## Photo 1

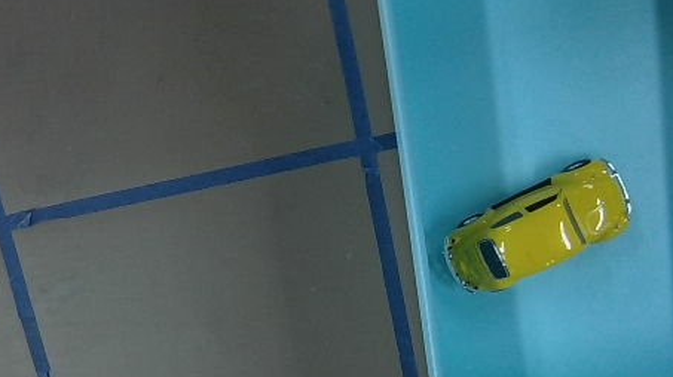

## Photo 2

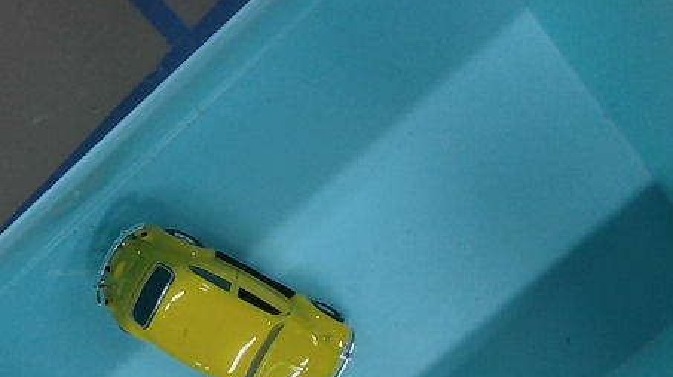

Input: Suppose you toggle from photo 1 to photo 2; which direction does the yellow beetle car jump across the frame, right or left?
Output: left
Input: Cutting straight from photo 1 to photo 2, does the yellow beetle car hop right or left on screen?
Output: left
